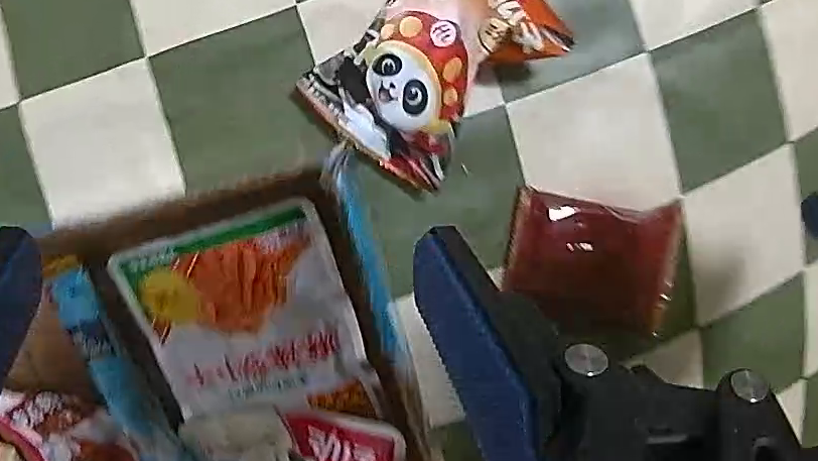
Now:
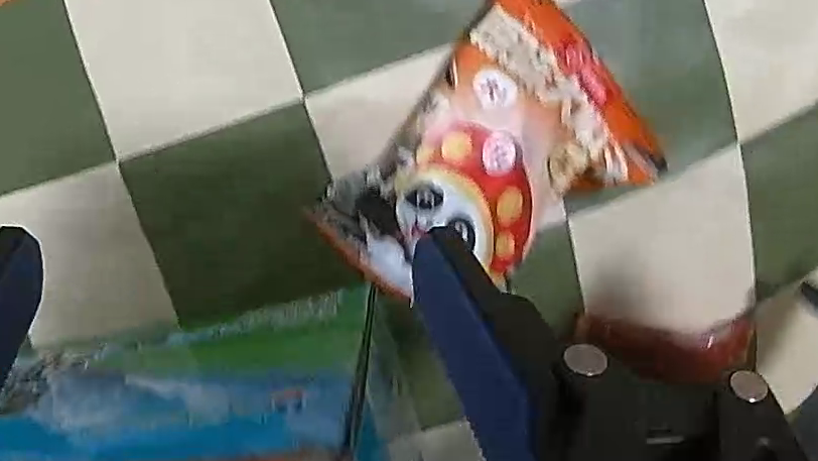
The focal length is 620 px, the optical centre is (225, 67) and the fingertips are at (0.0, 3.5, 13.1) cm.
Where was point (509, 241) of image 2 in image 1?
[453, 93]
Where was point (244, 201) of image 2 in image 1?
[245, 83]
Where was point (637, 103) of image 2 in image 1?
[553, 5]
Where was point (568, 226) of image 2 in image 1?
[506, 111]
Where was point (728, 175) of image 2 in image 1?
[640, 77]
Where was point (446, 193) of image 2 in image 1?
[403, 60]
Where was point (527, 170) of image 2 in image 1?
[464, 42]
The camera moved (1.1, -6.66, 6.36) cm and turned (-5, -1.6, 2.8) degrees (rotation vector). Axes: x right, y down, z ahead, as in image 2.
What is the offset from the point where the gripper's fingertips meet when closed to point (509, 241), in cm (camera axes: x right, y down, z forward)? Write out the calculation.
Same point in image 1: (453, 93)
Lens distortion: too large to triangulate
Estimated depth: about 17.0 cm
Right of the camera: about 8.7 cm
Down from the camera: about 5.3 cm
From the fingertips = (right, down, depth) - fingertips = (8.7, 5.3, 17.0) - (0.0, 3.5, 13.1) = (8.7, 1.8, 3.9) cm
Would the fingertips close on that exact spot? no
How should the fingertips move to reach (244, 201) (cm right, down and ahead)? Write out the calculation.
Same point in image 1: (245, 83)
Lens distortion: small
Corrected for the turn = (245, 83) rotated by (5, 1.6, -2.8) degrees = (262, 27)
Parallax in y = 27 - 201 = -174 px
Pixels from centre = 27 - 67 = -40 px
Depth = (focal length * move down - pixels from centre * move ahead) / parallax = (620 * (-6.66) - (-40) * 6.36) / (-174) = (-4129.2 - (-254.4)) / (-174) = -3874.8 / (-174) = 22.3 cm
Right of the camera = (x - centre x) * depth / focal length = (244 - 225) * 22.3 / 620 = 0.7 cm
Down from the camera = (y - centre y) * depth / focal length = (201 - 67) * 22.3 / 620 = 4.8 cm
From the fingertips = (right, down, depth) - fingertips = (0.7, 4.8, 22.3) - (0.0, 3.5, 13.1) = (0.7, 1.3, 9.2) cm
Would the fingertips close on that exact spot? no
